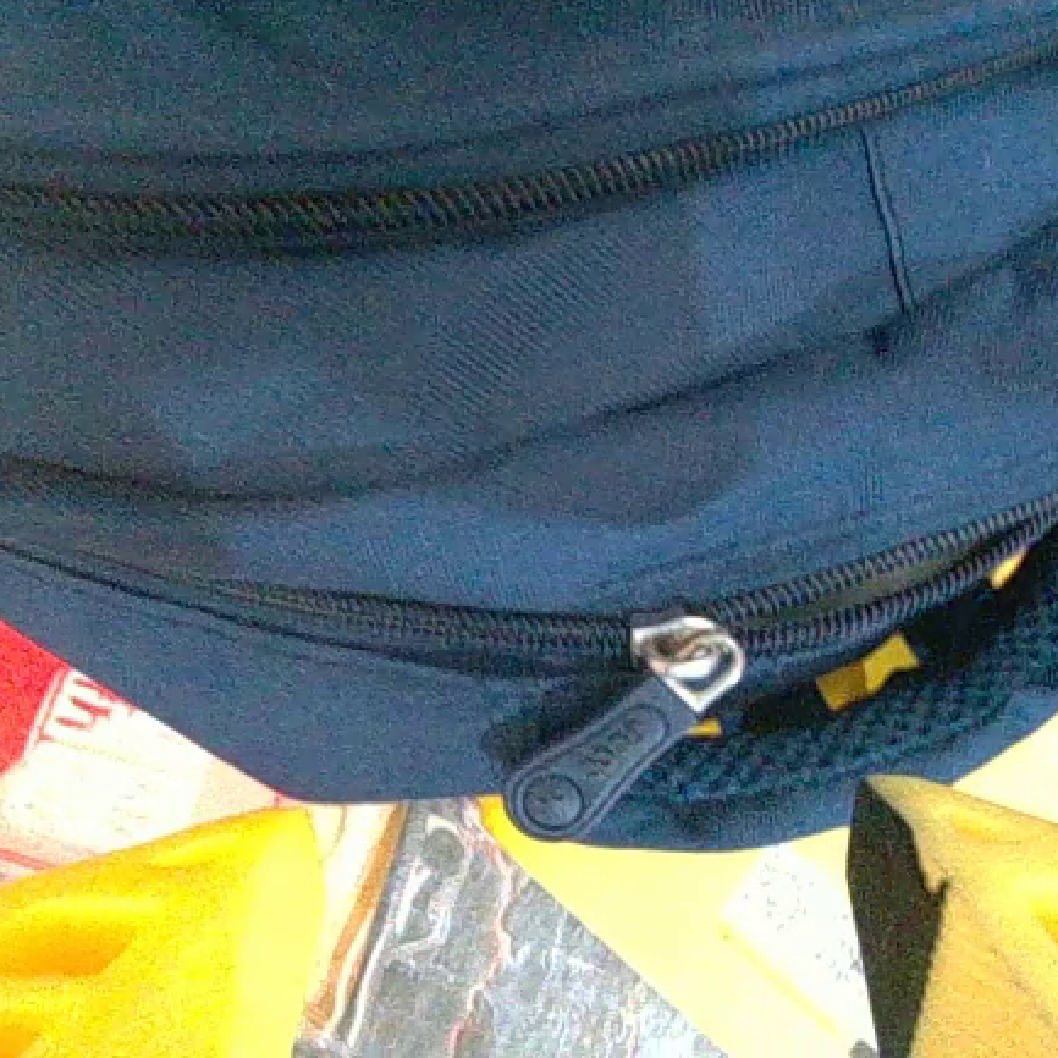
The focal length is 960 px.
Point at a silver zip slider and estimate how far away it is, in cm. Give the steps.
Location: (572, 783)
Opposite edges: (515, 823), (718, 625)
Size in pixels = √((718 - 515)² + (823 - 625)²) = 284 px
Physical size ≈ 3.9 cm
Depth = focal length × physical size / size in pixels = 960 × 3.9 / 284 = 13.2 cm
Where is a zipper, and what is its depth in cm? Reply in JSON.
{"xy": [279, 221], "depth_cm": 9.9}
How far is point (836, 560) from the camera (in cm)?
12.8
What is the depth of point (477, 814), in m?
0.206
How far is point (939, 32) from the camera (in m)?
0.112
